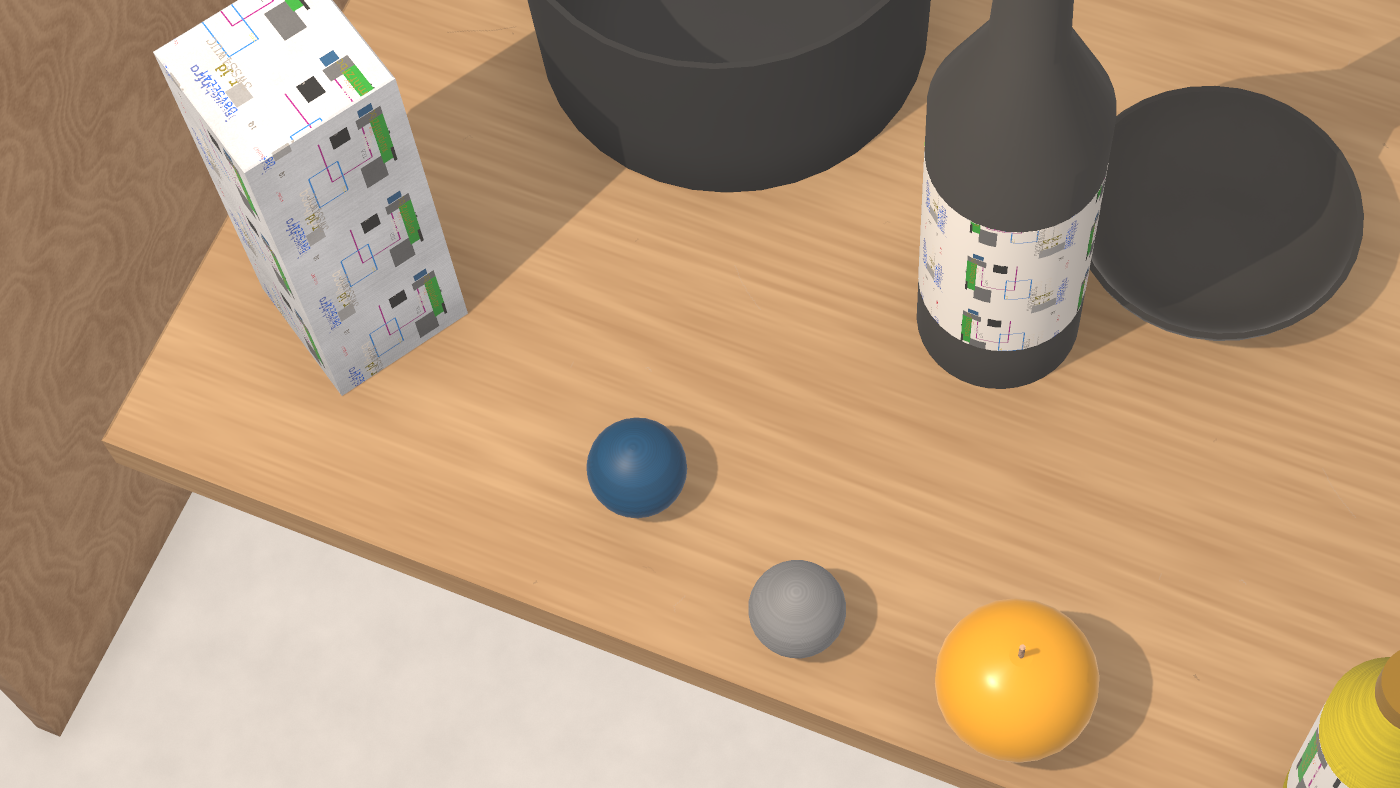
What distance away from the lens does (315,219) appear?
1.046 meters

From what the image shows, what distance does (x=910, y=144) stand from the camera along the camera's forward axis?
1217 mm

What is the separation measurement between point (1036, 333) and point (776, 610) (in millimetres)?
170

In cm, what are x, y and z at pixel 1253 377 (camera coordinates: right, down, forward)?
(25.5, -0.8, 115.5)

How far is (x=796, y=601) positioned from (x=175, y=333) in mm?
337

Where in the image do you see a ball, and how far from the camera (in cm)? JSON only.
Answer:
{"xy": [636, 467], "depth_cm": 110.5}

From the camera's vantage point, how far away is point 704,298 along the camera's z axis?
1188 mm

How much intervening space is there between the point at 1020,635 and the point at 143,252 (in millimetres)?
911

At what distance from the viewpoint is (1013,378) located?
1.150 m

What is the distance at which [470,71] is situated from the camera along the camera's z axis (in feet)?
4.099

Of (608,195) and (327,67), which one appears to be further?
(608,195)

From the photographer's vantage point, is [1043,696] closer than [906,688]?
Yes

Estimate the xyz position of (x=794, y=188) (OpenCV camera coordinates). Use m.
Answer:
(0.046, -0.099, 1.211)

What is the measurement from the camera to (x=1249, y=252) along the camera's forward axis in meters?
1.178

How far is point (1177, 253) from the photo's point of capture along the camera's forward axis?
117.9 centimetres

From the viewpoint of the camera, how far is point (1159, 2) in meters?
1.244
